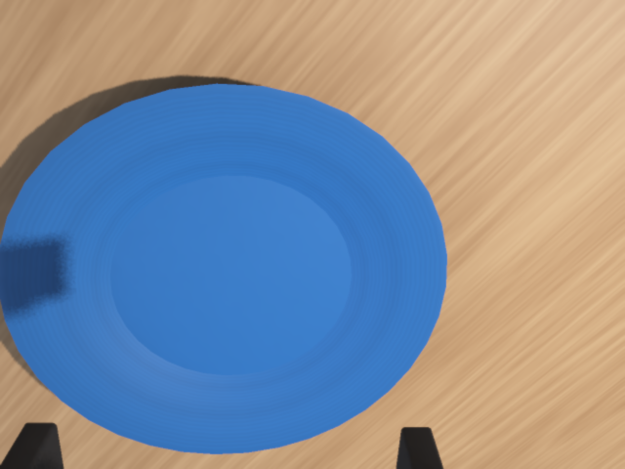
the spot at pixel 90,186 depth:
22.2 centimetres.
the plate at 222,269 camera distance:
25.7 centimetres.
real distance the plate at 222,269 to the spot at pixel 557,84:
16.3 centimetres.
larger camera distance the spot at pixel 589,169 or the spot at pixel 88,173:
The spot at pixel 589,169.
distance from the spot at pixel 577,285 to the spot at pixel 88,173:
23.8 centimetres.
camera range to the spot at pixel 433,57:
22.7 centimetres.
distance from camera to the spot at pixel 557,84:
24.0 centimetres.
closer one (the spot at pixel 577,285, the spot at pixel 454,168):
The spot at pixel 454,168.
